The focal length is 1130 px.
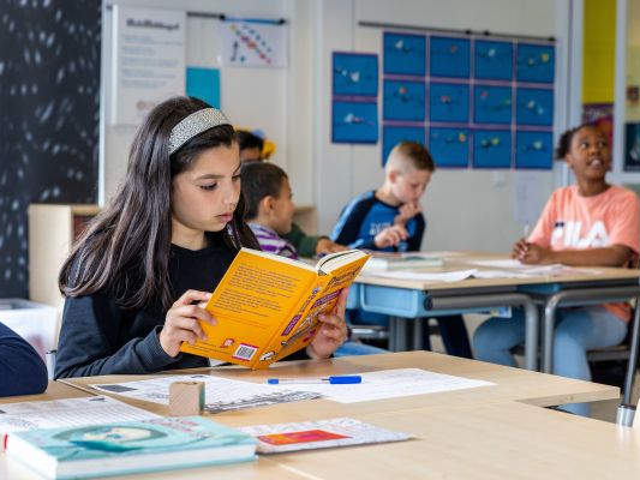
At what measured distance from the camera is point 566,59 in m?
7.27

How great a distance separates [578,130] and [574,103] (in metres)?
2.48

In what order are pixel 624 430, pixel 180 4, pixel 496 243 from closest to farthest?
pixel 624 430 < pixel 180 4 < pixel 496 243

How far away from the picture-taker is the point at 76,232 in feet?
17.5

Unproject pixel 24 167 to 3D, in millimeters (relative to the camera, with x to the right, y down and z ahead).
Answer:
(-1460, -359, 5597)

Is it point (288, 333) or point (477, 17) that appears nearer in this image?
point (288, 333)

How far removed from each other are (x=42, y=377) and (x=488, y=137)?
17.6 ft

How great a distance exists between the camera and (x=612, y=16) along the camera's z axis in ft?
22.7

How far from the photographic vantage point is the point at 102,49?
5.74 m

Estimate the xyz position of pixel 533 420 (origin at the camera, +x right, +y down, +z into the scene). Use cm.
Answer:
(33, 28, 175)

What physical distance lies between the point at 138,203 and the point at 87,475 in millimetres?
1121

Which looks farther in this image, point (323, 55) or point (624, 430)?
point (323, 55)

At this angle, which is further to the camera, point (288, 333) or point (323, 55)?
point (323, 55)

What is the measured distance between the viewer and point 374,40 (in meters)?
6.57

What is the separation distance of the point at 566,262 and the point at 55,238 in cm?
238

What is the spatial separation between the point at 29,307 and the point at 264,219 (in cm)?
182

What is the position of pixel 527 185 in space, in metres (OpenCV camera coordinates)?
(1.33, -0.35, 7.20)

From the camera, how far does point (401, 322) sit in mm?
4571

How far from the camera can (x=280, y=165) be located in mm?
6229

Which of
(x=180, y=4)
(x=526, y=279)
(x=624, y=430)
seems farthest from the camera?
(x=180, y=4)

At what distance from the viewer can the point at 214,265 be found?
99.8 inches

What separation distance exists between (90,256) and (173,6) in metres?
3.76

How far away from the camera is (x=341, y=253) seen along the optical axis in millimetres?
2295
